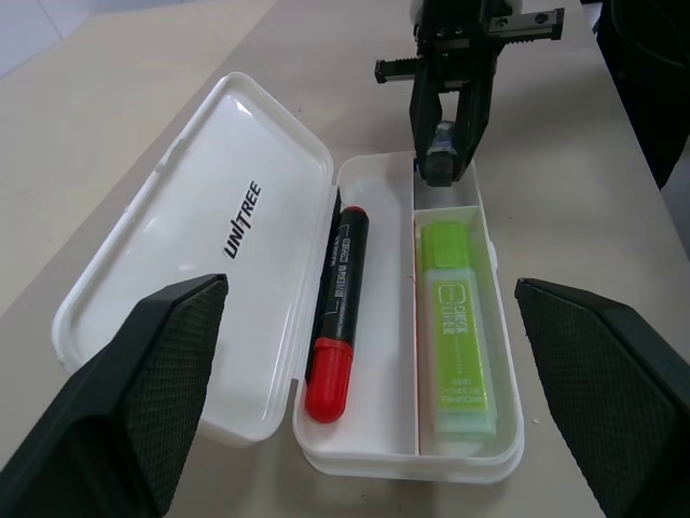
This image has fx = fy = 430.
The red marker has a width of 1.6 cm.
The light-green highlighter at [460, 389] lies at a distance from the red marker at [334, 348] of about 5.7 cm.
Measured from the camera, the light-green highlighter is 17.8 cm away.
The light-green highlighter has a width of 2.7 cm.
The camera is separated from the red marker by 19.3 cm.
